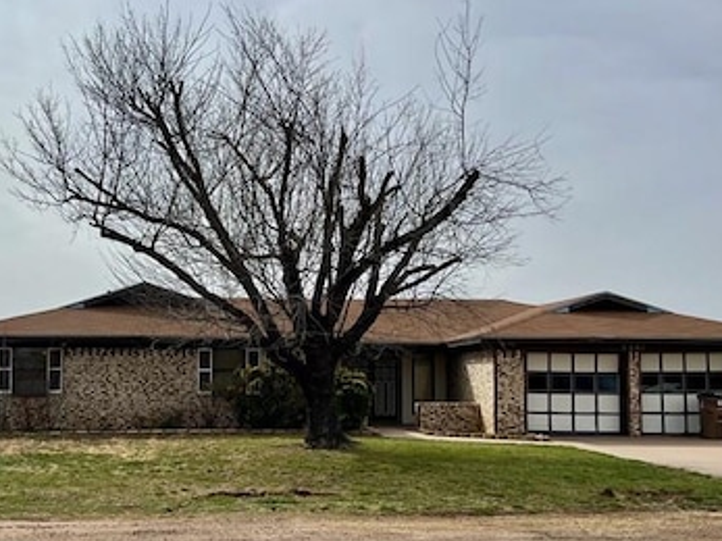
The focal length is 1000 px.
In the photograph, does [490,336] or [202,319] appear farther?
[490,336]

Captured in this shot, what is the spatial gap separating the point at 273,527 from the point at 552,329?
18.2 meters

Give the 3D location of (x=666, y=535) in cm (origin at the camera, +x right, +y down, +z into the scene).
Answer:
(334, 293, 1135)

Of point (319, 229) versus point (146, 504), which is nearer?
point (146, 504)

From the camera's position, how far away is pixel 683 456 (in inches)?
860

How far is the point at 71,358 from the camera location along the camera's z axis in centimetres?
2872

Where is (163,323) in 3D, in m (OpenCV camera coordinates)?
(-5.89, 1.58, 29.43)

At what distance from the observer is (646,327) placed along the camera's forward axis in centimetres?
2911

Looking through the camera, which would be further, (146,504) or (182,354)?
(182,354)

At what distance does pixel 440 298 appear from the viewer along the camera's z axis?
2145 centimetres

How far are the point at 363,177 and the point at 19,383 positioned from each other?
47.1 feet

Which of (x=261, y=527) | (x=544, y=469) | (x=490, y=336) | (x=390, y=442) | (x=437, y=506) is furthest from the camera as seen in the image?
(x=490, y=336)

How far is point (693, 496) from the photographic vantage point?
1493cm

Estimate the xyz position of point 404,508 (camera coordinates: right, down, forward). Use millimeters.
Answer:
(557, 3085, 12984)

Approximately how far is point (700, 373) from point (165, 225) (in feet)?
55.7

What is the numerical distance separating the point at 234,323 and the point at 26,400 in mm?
10468

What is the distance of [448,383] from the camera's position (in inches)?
1293

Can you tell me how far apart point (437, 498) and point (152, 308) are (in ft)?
44.3

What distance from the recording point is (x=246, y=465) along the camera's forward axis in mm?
17417

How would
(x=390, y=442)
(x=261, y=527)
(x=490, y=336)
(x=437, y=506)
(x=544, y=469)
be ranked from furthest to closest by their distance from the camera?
1. (x=490, y=336)
2. (x=390, y=442)
3. (x=544, y=469)
4. (x=437, y=506)
5. (x=261, y=527)

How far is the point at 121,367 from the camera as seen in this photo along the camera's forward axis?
28966mm

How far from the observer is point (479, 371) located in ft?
96.5

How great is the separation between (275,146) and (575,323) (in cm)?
1271
